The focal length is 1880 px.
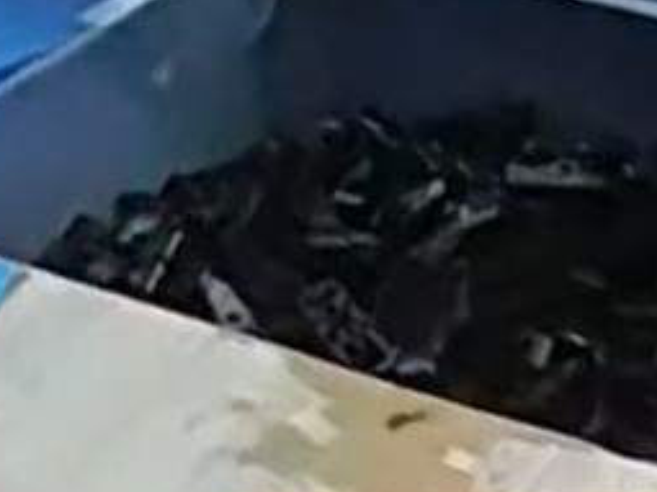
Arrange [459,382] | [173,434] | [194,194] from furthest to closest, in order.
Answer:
1. [194,194]
2. [459,382]
3. [173,434]

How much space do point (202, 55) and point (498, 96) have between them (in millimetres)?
148

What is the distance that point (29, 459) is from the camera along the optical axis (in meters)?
0.581

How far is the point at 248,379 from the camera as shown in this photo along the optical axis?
0.588m

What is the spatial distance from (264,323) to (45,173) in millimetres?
168

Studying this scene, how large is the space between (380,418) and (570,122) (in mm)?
359

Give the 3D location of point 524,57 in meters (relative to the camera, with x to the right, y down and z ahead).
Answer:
(0.095, -0.091, 0.907)

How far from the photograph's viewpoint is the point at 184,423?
0.575 metres

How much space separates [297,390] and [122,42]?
0.366 m

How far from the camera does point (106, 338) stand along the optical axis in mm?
611

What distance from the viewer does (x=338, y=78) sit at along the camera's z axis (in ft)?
3.099

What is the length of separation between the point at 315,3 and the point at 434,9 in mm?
61

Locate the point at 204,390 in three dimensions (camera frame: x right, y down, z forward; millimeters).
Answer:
(-38, 44, 585)

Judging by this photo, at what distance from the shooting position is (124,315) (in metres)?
0.616

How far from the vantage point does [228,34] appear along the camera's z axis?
37.18 inches

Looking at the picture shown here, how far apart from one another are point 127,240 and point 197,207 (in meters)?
0.036

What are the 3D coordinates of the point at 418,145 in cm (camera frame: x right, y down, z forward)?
(4.5, -5.0, 92.9)

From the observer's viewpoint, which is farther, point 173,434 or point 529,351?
point 529,351

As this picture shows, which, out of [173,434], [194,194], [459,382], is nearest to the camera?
[173,434]

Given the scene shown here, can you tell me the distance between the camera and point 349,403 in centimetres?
57.9

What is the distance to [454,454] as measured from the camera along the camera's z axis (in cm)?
55.8

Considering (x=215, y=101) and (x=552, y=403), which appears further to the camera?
(x=215, y=101)
